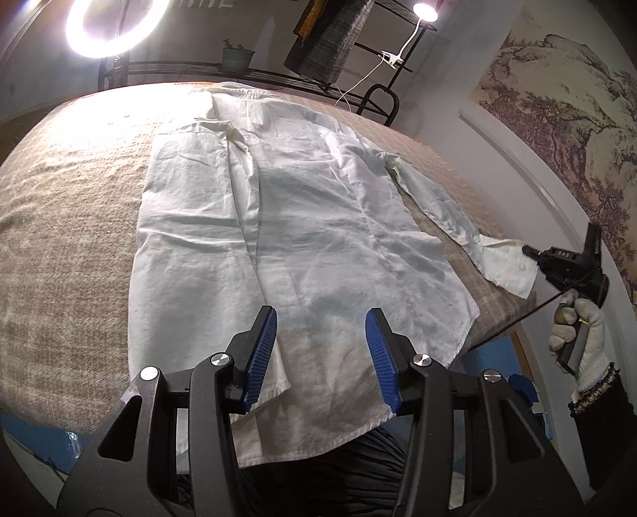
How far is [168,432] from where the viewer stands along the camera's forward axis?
49 millimetres

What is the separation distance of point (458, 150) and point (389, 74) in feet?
2.584

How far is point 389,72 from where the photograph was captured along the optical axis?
1.389 metres

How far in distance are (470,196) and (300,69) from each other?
831 millimetres

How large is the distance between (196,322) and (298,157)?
26.5 centimetres

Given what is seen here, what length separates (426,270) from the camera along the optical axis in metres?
0.289

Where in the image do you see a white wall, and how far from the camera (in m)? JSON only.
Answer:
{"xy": [517, 167], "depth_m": 0.863}

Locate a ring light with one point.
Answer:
[104,24]

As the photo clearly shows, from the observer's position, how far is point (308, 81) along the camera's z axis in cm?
108.7

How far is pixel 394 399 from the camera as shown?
0.064 metres

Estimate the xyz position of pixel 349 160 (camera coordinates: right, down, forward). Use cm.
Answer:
(4.6, -14.0, 35.6)

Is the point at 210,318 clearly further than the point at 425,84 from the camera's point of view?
No

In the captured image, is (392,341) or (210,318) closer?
(392,341)

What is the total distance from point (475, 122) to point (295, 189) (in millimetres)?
1364

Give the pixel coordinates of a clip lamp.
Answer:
(425, 12)

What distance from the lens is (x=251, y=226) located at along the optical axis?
0.214m

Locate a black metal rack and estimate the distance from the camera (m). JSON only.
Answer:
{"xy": [374, 99], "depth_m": 1.440}

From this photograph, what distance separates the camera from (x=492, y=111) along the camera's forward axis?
36.21 inches

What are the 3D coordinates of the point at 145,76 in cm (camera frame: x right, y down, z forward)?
(-84.4, -85.1, 72.2)

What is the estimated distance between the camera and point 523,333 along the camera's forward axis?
856mm

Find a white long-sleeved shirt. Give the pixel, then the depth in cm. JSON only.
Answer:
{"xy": [287, 222], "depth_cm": 24.4}

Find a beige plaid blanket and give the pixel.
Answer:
(67, 222)

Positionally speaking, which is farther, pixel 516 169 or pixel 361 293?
pixel 516 169
